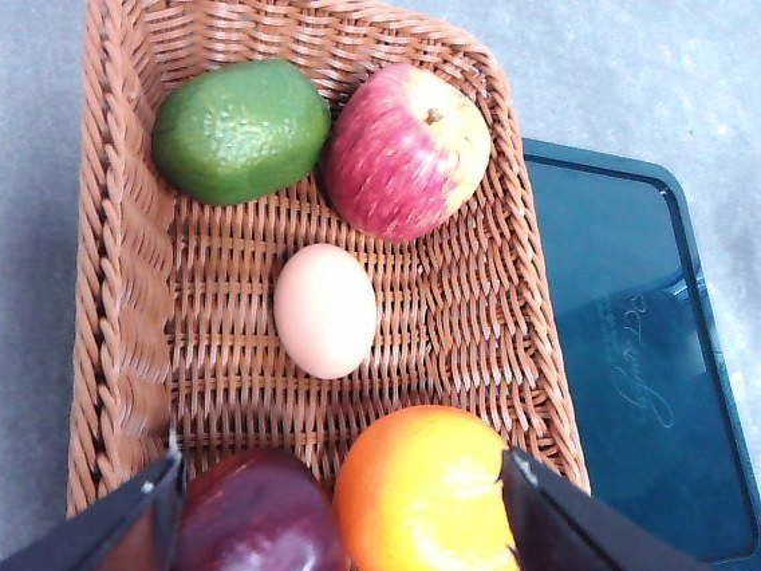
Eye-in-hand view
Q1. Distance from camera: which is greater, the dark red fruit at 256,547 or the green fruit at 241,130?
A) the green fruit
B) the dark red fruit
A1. A) the green fruit

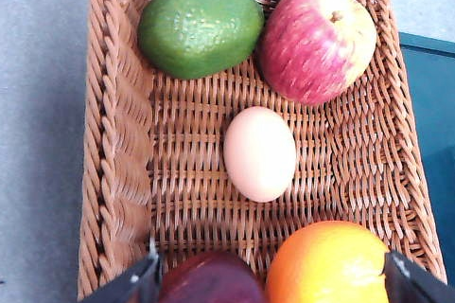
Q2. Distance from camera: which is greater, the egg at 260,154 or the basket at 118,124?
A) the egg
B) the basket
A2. A) the egg

